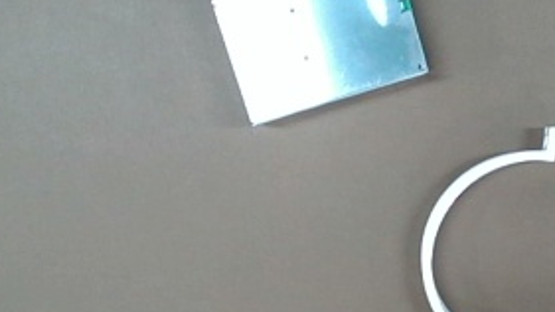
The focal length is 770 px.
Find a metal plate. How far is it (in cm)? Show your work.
Location: (318, 28)
Edges: (230, 55), (410, 1)
Size in pixels = sqrt((410 - 230)^2 + (55 - 1)^2) = 188 px
Actual size ≈ 12.9 cm
Distance from the camera = focal length * actual size / size in pixels = 770 * 12.9 / 188 = 52.8 cm
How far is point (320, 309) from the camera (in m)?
0.603
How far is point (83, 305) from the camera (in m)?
0.602
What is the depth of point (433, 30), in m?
0.564
